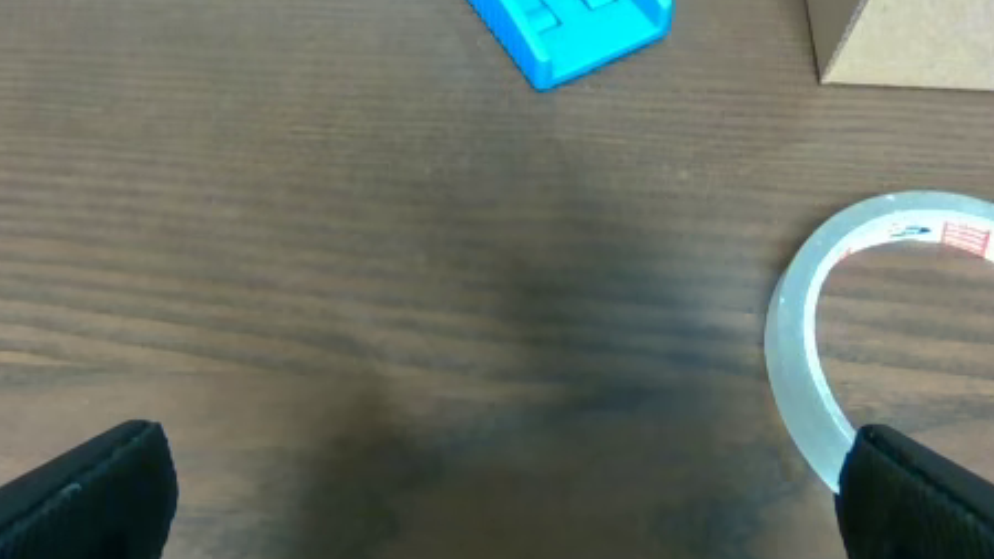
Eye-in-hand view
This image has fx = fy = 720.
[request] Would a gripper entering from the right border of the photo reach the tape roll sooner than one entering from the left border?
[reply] yes
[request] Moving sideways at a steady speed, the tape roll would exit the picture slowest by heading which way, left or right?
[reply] left
